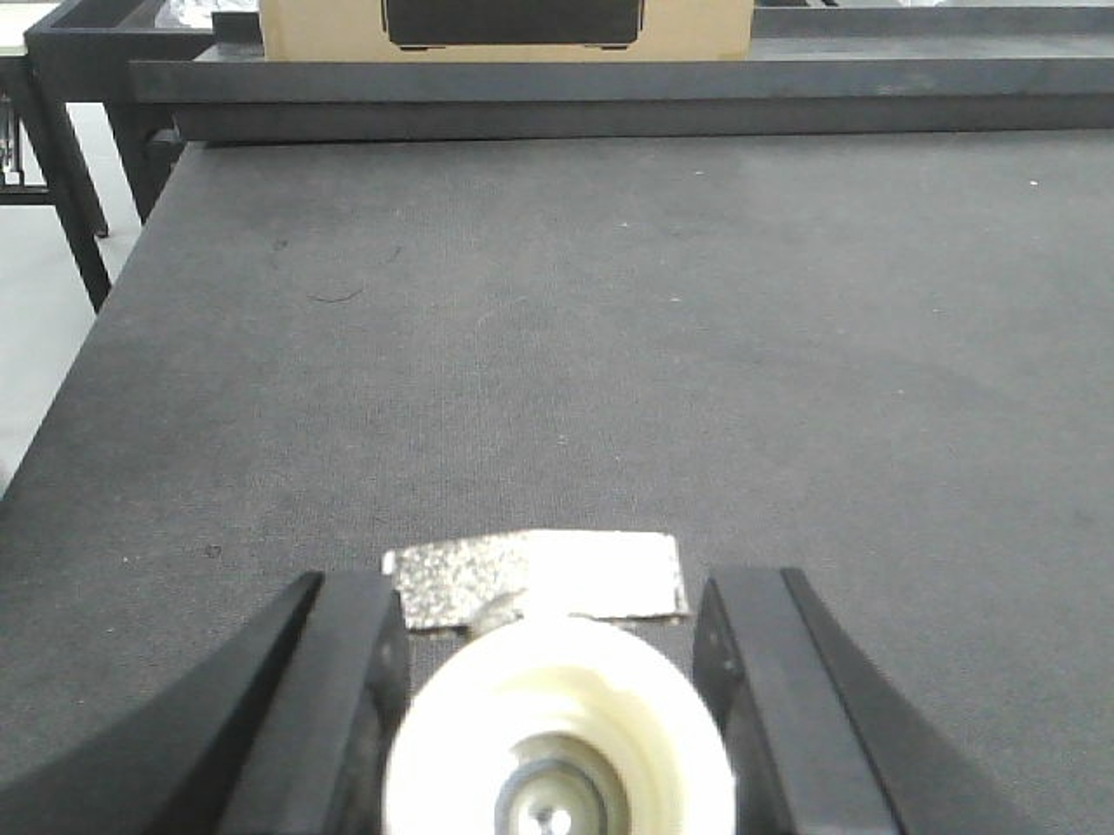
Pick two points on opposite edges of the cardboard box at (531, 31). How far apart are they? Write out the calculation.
Real span ~ 44.7 cm
Edge pixels: (263, 31), (749, 31)
Span in pixels = 749 - 263 = 486 px
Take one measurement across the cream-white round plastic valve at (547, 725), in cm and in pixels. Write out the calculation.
Real span ~ 3.3 cm
Edge pixels: (402, 725), (712, 725)
Span in pixels = 712 - 402 = 310 px
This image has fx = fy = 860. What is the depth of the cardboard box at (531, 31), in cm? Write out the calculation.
Depth = focal length * real span / span in pixels = 860 * 44.7 / 486 = 79.1 cm
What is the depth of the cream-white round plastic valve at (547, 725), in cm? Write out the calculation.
Depth = focal length * real span / span in pixels = 860 * 3.3 / 310 = 9.2 cm
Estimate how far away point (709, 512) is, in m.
0.47
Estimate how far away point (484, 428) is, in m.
0.52
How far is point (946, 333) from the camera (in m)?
0.61
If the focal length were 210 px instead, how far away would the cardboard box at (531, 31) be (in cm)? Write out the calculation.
Depth = focal length * real span / span in pixels = 210 * 44.7 / 486 = 19.3 cm
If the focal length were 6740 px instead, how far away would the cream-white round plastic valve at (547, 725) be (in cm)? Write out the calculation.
Depth = focal length * real span / span in pixels = 6740 * 3.3 / 310 = 71.7 cm
